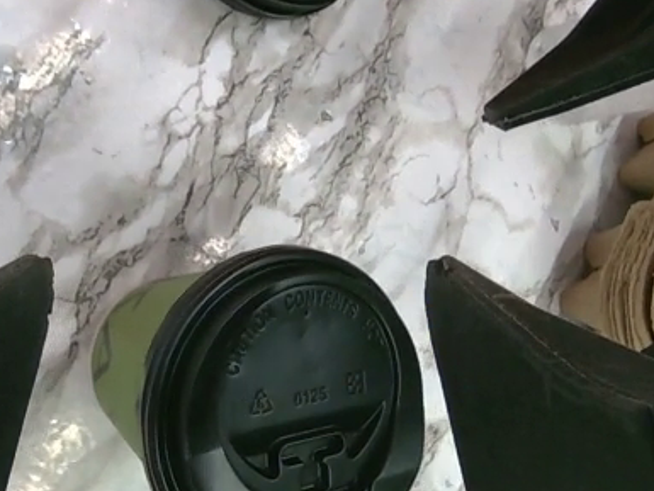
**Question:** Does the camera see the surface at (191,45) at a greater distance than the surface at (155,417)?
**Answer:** Yes

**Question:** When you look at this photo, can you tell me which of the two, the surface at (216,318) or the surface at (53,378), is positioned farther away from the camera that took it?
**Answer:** The surface at (53,378)

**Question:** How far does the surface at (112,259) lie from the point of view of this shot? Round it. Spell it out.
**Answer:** Twenty-seven centimetres

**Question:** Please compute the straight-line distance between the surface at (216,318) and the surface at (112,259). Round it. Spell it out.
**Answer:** Twelve centimetres

